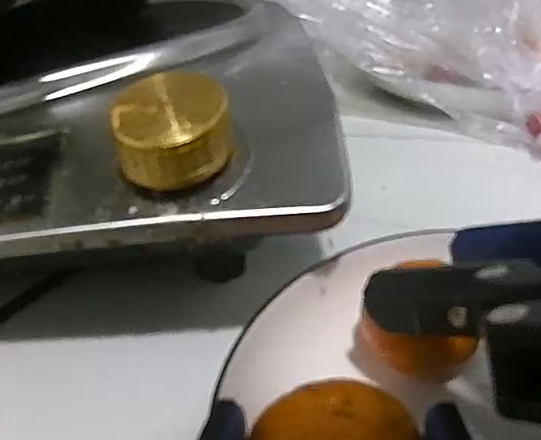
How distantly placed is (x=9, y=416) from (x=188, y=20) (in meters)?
0.222

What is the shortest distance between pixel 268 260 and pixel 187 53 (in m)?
0.111

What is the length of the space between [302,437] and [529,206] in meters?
0.229

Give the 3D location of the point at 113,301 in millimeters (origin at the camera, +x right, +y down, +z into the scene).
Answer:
(-71, 35, 217)

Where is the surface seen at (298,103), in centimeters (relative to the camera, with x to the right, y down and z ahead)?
(1.0, -4.5, 19.0)

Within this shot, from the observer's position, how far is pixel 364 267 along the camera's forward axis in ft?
0.594

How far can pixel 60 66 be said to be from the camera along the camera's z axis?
0.724ft

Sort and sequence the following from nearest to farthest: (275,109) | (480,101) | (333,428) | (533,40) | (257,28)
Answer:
1. (333,428)
2. (275,109)
3. (257,28)
4. (533,40)
5. (480,101)

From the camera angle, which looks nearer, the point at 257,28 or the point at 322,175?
the point at 322,175

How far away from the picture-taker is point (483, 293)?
0.094 m

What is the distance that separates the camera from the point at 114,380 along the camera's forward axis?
17.9cm

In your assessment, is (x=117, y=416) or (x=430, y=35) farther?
(x=430, y=35)

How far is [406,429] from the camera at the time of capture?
10.5 cm

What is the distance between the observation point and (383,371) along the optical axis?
15.7 cm

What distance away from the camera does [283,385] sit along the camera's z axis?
145 mm

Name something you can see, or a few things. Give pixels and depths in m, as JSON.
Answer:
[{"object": "white plate", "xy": [301, 327], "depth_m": 0.160}, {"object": "steel induction cooker", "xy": [45, 186], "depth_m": 0.168}]

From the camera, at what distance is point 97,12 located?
0.286 m

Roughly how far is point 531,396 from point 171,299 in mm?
173
